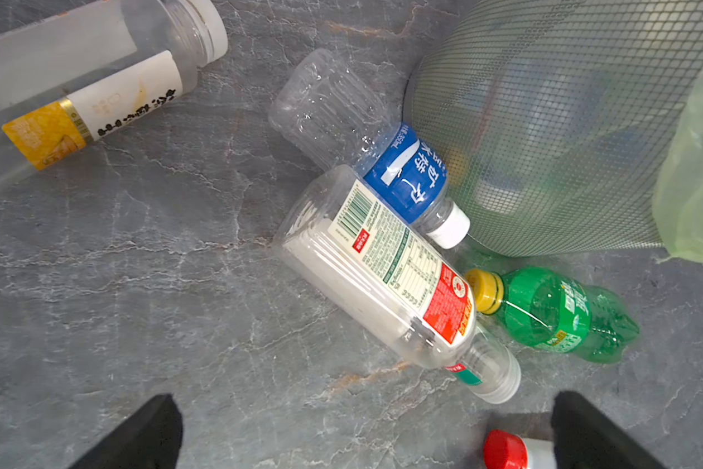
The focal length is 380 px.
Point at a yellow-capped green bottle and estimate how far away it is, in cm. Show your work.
Position in the image: (558, 314)
Edges: (537, 348), (562, 276)
Size in pixels = √((562 - 537)² + (348 - 276)²) = 76 px
Real size ≈ 5.8 cm
Depth = focal length × real size / size in pixels = 380 × 5.8 / 76 = 29.0 cm
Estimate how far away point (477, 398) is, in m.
0.309
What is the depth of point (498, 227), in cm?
29.0
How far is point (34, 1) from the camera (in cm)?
23.1
